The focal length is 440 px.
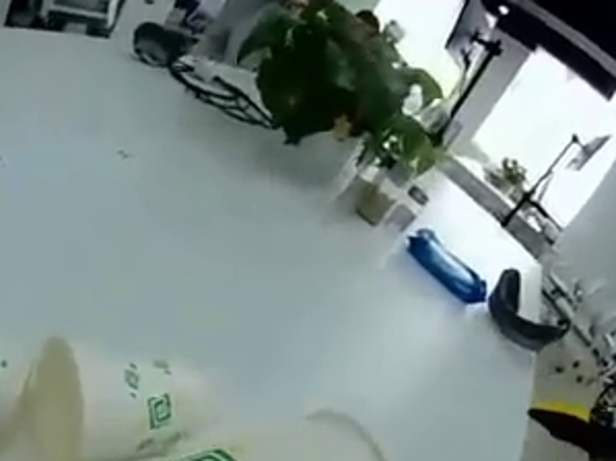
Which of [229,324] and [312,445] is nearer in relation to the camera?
[312,445]

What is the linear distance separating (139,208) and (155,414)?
10.90 inches

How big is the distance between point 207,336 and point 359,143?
0.540 m

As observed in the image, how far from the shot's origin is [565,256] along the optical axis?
4.673 metres

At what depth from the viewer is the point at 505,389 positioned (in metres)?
0.573

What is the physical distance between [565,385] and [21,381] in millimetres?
4008

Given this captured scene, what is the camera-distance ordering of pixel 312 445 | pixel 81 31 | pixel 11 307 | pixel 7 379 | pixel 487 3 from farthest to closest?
1. pixel 487 3
2. pixel 81 31
3. pixel 11 307
4. pixel 7 379
5. pixel 312 445

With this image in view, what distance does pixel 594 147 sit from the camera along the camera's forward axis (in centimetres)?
243.2

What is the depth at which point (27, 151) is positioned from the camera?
1.329ft

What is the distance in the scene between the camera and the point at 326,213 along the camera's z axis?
0.703 meters

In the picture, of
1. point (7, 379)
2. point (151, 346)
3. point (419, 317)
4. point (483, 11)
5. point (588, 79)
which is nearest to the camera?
point (7, 379)

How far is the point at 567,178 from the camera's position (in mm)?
4665

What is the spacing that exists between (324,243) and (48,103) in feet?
1.447

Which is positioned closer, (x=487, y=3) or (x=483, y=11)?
(x=483, y=11)

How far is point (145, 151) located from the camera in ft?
1.795

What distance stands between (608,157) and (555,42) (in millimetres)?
1548

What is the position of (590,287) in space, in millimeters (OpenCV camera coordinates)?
(3442, 527, 4443)

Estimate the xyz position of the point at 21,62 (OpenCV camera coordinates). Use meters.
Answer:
(-0.475, -0.315, 0.598)

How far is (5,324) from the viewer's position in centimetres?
23.5

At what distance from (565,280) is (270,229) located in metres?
4.931

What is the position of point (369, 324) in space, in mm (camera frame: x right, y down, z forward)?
(74, 108, 501)

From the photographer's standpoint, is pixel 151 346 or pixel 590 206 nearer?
pixel 151 346

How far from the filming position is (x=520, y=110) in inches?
195.50
